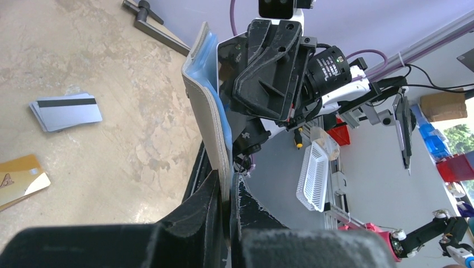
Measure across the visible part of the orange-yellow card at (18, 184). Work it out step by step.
Actual span ~ 5.8 cm
Edge pixels: (6, 161), (26, 198)
Span in the image = sqrt((26 - 6)**2 + (198 - 161)**2) = 42 px
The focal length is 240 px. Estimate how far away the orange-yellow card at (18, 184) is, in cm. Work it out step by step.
Distance from the camera = focal length * actual span / span in the image = 240 * 5.8 / 42 = 33.1 cm
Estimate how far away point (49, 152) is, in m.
0.380
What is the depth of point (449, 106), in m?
2.497
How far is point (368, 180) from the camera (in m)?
2.635
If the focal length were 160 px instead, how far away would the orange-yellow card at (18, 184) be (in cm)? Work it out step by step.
Distance from the camera = focal length * actual span / span in the image = 160 * 5.8 / 42 = 22.1 cm
